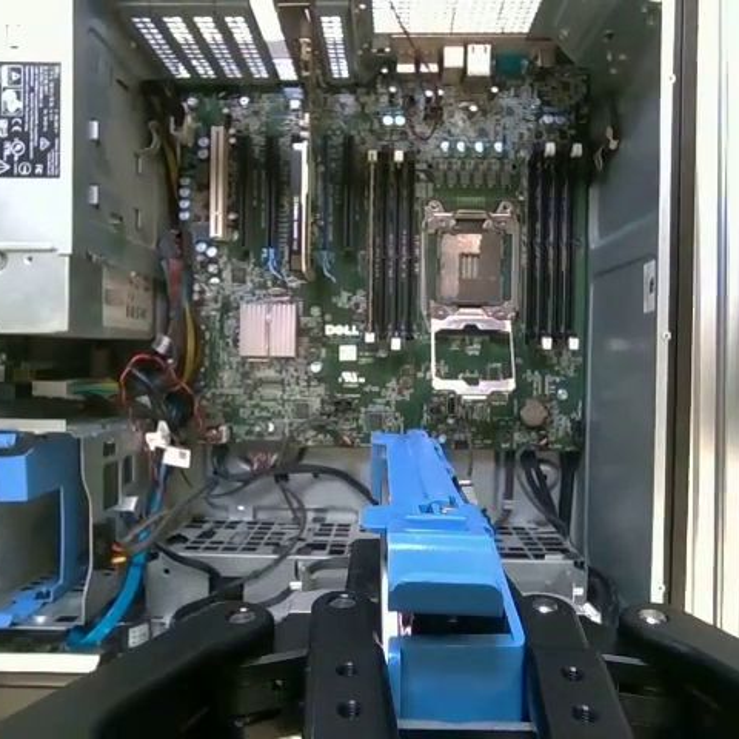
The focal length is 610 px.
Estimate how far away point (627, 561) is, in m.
0.39
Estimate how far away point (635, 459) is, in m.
0.37
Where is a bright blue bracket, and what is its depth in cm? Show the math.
Position in the image: (459, 678)
Endpoints: (387, 587), (501, 568)
Size in the image = sqrt((501 - 387)**2 + (587 - 568)**2) = 116 px
Physical size ~ 2.0 cm
Depth = focal length * physical size / size in the image = 610 * 2.0 / 116 = 10.5 cm
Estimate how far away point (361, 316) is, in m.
0.48
